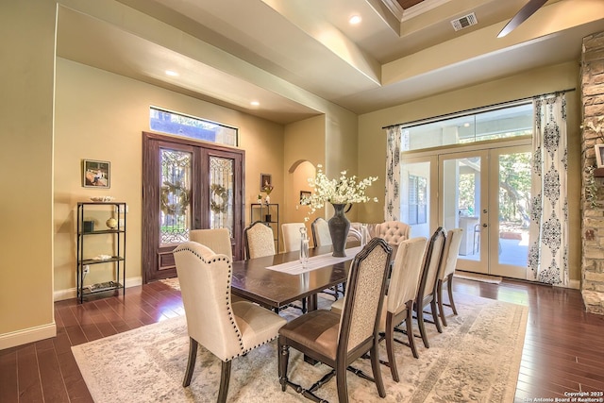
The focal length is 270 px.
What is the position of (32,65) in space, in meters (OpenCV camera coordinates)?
(-2.50, -1.26, 2.51)

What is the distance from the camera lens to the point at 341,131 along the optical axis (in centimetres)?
612

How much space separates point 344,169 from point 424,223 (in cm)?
205

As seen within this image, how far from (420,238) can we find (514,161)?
12.9ft

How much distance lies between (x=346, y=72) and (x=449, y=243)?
10.2 feet

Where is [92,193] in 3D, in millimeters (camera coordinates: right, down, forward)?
(-3009, -122, 3883)

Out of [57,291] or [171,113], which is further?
[171,113]

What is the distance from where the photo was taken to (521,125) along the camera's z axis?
4.66m

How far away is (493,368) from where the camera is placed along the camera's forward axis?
6.89ft

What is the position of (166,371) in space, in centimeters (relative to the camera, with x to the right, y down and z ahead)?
(-104, 130, 207)

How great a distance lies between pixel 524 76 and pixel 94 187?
6.95 meters

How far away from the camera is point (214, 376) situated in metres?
2.01

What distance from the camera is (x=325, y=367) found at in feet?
6.86

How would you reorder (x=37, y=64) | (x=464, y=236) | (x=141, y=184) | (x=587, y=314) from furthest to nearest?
1. (x=464, y=236)
2. (x=141, y=184)
3. (x=587, y=314)
4. (x=37, y=64)

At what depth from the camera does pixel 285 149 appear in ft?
21.6

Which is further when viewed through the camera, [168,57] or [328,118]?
[328,118]

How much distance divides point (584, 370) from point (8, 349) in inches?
187

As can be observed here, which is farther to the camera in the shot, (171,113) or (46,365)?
(171,113)

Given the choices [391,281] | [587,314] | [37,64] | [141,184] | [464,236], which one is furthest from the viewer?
[464,236]

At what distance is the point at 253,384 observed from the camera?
1911 millimetres

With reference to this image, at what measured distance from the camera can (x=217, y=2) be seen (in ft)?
9.47

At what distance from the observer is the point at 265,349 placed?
2.39m

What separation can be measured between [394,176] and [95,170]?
210 inches
